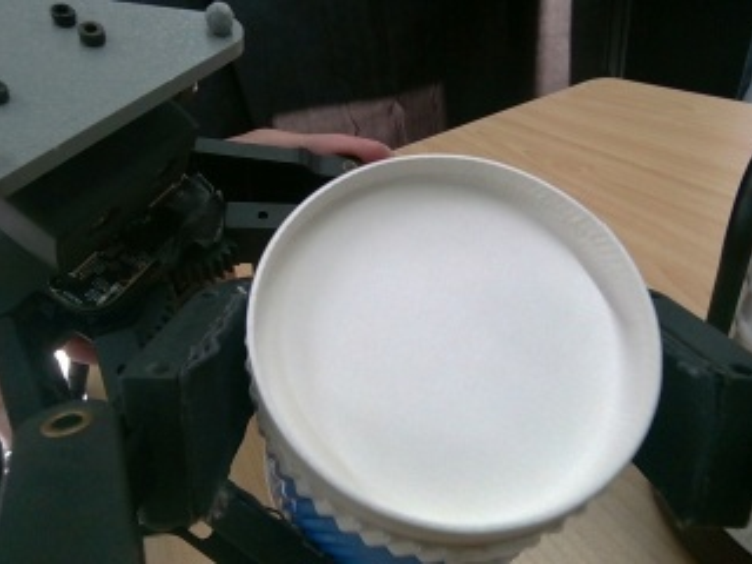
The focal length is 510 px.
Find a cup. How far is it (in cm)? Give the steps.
Position in the image: (447, 353)
Edge pixels: (250, 359), (661, 359)
Span in the image = 661 − 250 = 411 px
Real span ≈ 6.0 cm
Distance = focal length × real span / span in the image = 510 × 6.0 / 411 = 7.4 cm
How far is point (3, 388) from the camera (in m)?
0.115
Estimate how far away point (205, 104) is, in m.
1.140
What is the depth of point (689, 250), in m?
0.314
